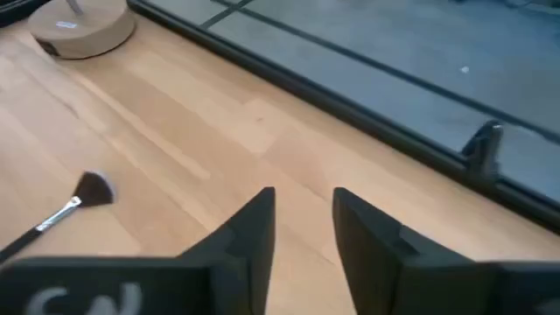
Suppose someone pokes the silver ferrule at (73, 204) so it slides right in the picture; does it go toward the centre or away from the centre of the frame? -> Toward the centre.
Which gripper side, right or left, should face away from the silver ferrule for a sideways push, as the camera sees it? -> Right.
